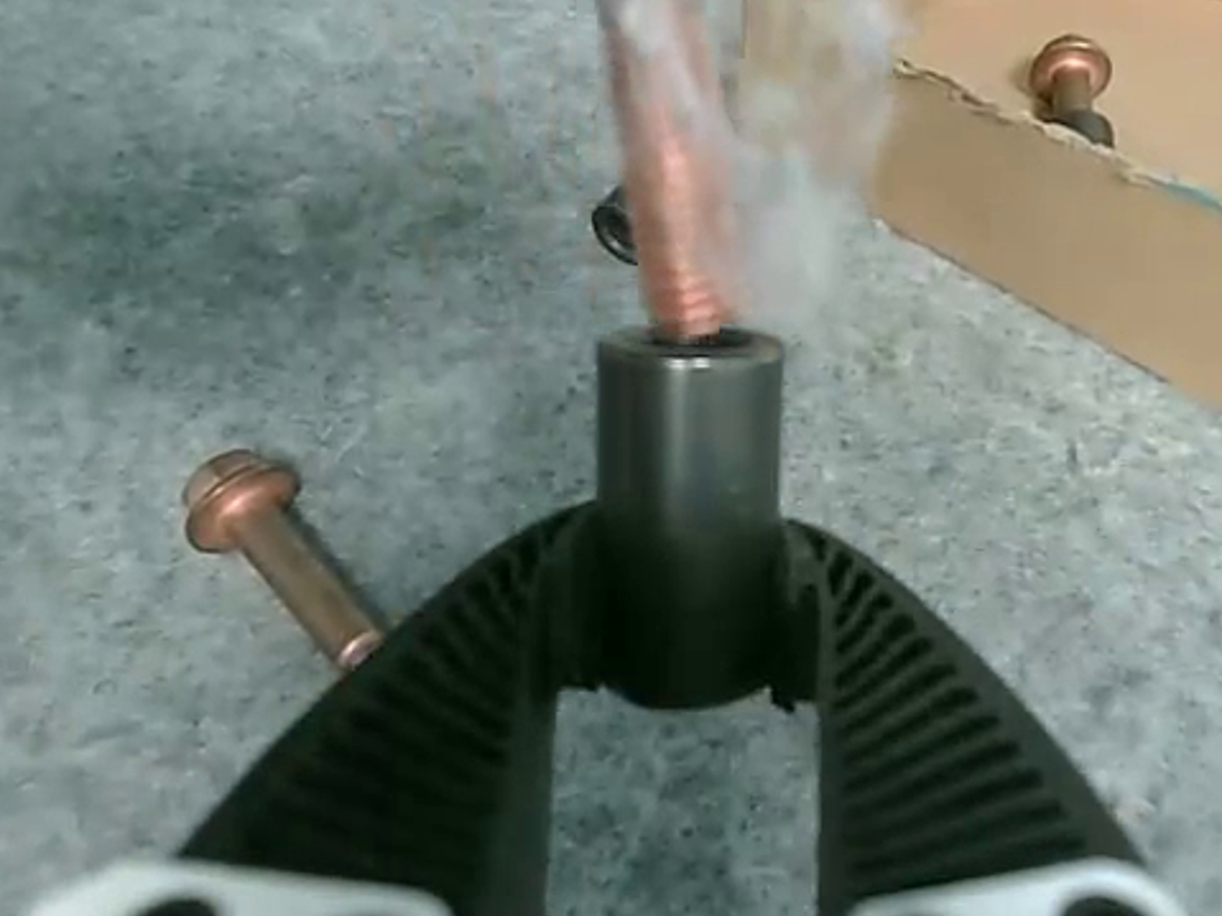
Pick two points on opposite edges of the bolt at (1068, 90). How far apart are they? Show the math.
Physical size ≈ 1.7 cm
Edges: (1034, 92), (1103, 90)
Size in the image = √((1103 − 1034)² + (92 − 90)²) = 69 px
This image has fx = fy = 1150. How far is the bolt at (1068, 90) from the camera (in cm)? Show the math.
Depth = focal length × physical size / size in the image = 1150 × 1.7 / 69 = 28.3 cm
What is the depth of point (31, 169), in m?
0.274
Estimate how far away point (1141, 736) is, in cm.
19.7
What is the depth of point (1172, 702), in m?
0.201
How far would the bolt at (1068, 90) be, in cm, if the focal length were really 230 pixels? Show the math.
Depth = focal length × physical size / size in the image = 230 × 1.7 / 69 = 5.7 cm
